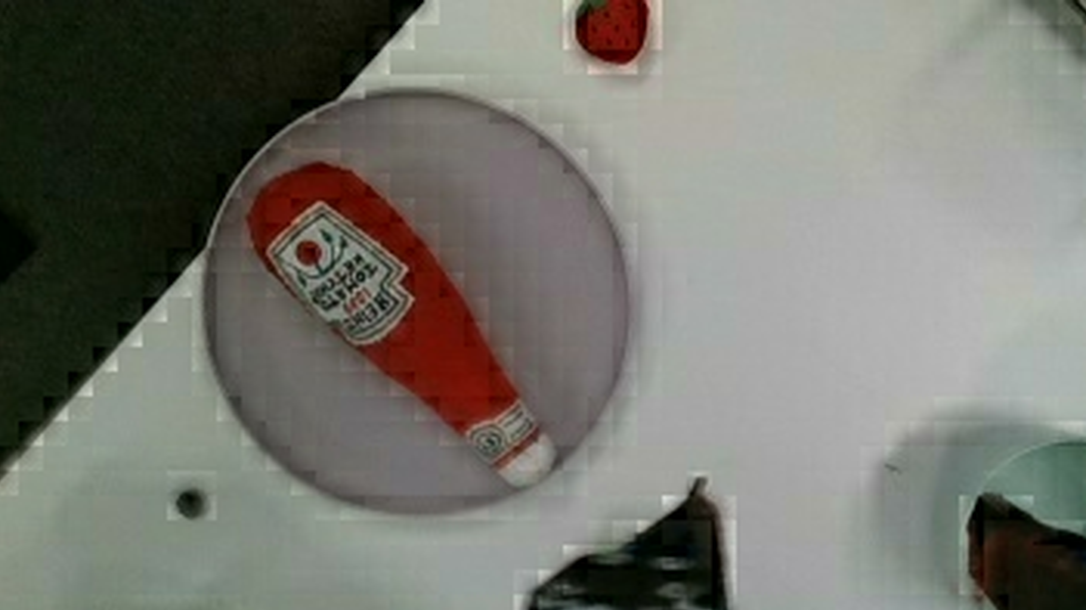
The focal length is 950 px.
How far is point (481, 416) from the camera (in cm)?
54.6
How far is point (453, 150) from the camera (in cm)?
56.4
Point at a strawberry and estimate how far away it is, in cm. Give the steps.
Pixel: (607, 41)
Edge pixels: (577, 32), (645, 32)
Span in pixels = 645 - 577 = 68 px
Physical span ≈ 4.2 cm
Depth = focal length · physical span / span in pixels = 950 · 4.2 / 68 = 58.7 cm
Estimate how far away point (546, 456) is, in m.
0.560
